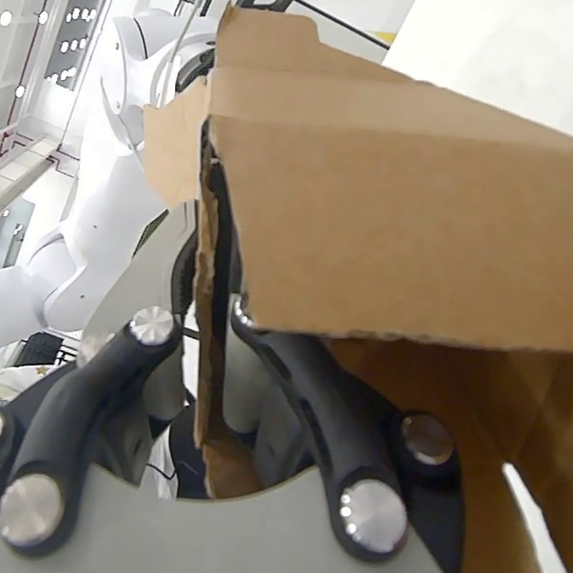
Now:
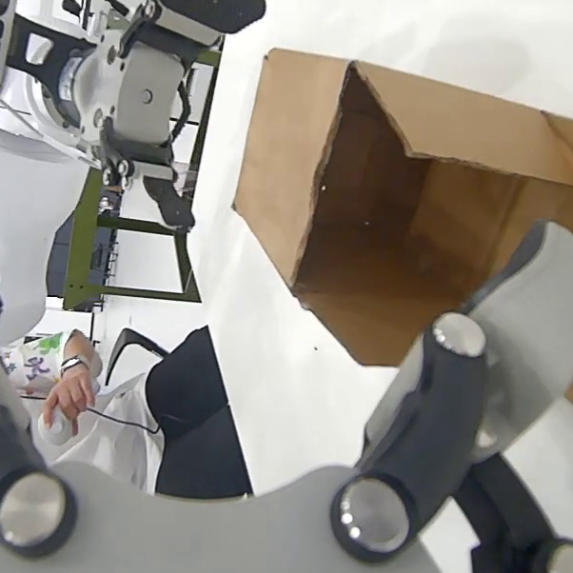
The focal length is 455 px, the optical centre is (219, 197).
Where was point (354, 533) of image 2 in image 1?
on the gripper
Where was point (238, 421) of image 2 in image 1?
hidden
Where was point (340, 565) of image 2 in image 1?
on the gripper
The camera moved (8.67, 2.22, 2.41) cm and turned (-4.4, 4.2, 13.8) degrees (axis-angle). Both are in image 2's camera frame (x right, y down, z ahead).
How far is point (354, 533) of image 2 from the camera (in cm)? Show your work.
In image 1: it moves with the camera, so can't triangulate
Depth by eye ≈ 5.4 cm
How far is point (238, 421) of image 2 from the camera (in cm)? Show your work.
In image 1: hidden, so can't triangulate
Depth by eye ≈ 42.0 cm
